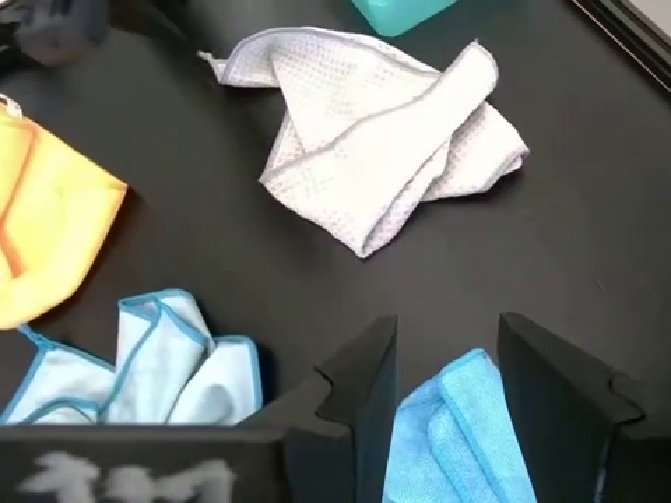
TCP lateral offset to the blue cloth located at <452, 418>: 2cm right
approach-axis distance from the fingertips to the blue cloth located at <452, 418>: 15cm
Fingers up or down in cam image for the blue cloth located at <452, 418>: Down
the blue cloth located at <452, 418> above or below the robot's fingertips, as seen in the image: Below
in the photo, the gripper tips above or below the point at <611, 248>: Below
